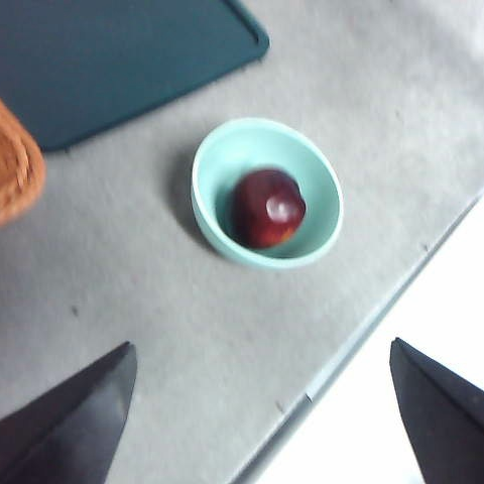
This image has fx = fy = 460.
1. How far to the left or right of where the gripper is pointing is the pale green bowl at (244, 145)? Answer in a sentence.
The lateral offset of the pale green bowl at (244, 145) from the gripper fingertips is 1.8 centimeters to the left.
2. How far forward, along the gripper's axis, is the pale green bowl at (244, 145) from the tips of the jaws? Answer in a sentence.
Moving straight along its axis, the tool tip reaches the level of the pale green bowl at (244, 145) after 27.1 centimeters.
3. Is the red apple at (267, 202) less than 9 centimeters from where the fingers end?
no
